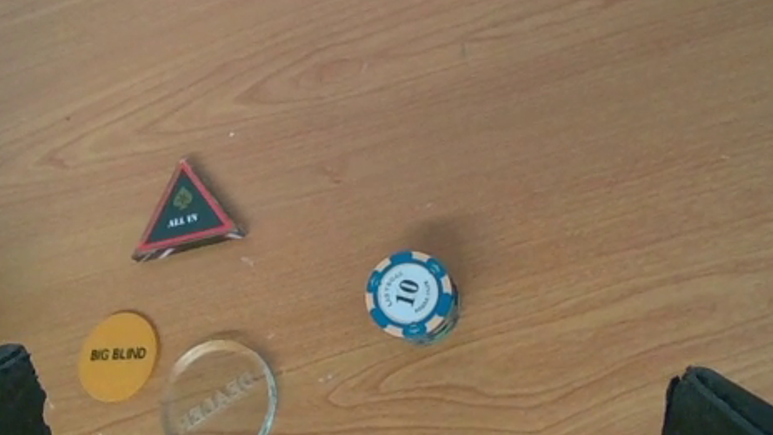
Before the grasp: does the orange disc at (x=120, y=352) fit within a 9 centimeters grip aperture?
Yes
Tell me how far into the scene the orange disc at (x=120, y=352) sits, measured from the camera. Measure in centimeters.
It's 36.3 centimeters away.
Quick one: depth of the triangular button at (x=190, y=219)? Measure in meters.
It's roughly 0.381 meters from the lens.
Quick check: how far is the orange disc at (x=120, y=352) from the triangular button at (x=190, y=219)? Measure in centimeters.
8.3 centimeters
